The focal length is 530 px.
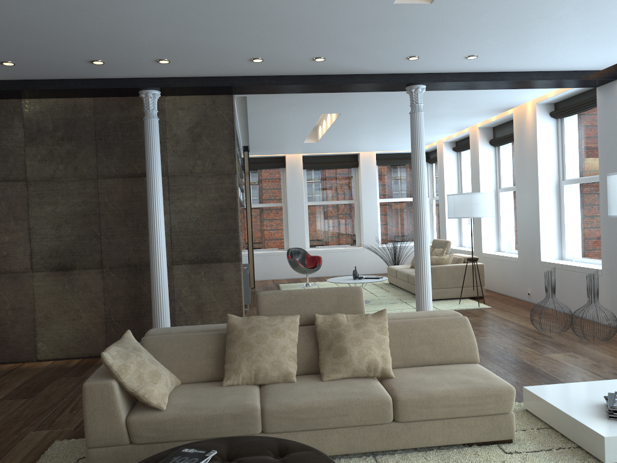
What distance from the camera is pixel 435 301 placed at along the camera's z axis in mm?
8656

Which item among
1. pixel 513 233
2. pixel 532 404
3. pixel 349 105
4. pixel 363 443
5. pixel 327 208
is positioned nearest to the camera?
pixel 363 443

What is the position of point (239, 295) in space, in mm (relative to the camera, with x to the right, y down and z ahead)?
(-793, 737, 6139)

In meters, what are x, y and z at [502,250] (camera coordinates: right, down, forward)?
(3.58, 0.35, 9.88)

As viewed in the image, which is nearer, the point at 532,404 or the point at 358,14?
the point at 532,404

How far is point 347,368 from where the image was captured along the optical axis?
11.5ft

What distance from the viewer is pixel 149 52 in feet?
15.6

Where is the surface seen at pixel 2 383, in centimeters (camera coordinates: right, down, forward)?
(-294, 146, 514)

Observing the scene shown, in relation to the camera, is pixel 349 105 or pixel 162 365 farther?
pixel 349 105

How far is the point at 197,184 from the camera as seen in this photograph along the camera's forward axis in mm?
6067

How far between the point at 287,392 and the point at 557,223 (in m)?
6.12

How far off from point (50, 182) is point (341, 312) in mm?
3865

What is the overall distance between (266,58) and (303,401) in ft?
10.8

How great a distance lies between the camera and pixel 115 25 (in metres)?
4.07

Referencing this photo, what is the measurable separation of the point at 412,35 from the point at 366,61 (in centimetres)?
79

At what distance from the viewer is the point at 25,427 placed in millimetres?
3969

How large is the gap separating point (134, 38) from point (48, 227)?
8.51 ft

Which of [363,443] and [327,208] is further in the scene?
[327,208]

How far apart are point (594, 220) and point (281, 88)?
15.0 feet

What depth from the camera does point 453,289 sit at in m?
8.75

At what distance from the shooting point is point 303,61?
5246mm

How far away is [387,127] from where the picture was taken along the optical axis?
943 centimetres

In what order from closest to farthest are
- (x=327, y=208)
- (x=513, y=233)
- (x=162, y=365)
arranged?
(x=162, y=365), (x=513, y=233), (x=327, y=208)
